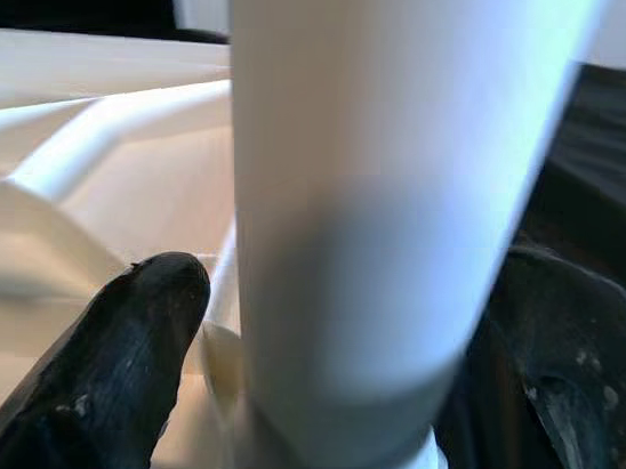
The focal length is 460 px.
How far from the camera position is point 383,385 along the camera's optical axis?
0.214ft

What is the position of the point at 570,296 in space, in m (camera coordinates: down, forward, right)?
(0.009, 0.068, 0.038)

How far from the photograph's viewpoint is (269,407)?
7.3 cm

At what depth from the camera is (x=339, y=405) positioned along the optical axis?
0.066m

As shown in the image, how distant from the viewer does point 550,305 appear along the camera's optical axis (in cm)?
6.9

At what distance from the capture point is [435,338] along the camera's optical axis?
0.065m

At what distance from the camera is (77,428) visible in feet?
0.191

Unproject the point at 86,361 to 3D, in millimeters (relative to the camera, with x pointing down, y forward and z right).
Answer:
(17, 62, -31)

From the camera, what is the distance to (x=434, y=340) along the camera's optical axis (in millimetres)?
65

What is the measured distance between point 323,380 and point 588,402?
3.6 cm

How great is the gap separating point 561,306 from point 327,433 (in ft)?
0.131

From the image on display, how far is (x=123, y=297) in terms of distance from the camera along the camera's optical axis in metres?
0.073

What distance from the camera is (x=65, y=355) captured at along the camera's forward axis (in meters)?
0.062

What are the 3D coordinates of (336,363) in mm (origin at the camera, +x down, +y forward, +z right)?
(17, 62, 3)
